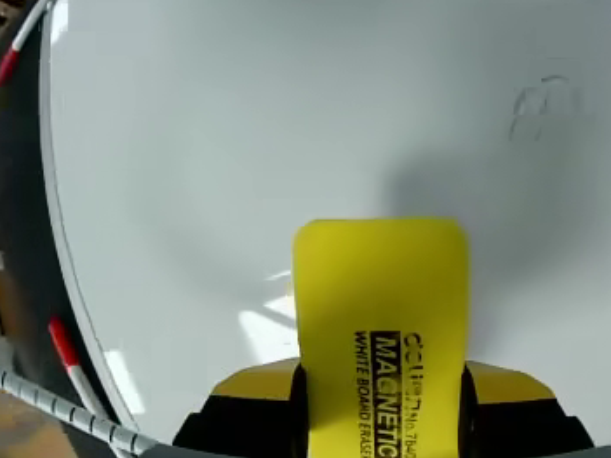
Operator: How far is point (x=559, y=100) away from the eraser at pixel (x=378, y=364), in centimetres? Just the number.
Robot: 17
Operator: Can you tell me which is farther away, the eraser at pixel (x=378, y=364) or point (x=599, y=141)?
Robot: point (x=599, y=141)
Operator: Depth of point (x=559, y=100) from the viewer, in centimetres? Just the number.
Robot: 15
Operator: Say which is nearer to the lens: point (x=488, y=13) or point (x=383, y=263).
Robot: point (x=383, y=263)
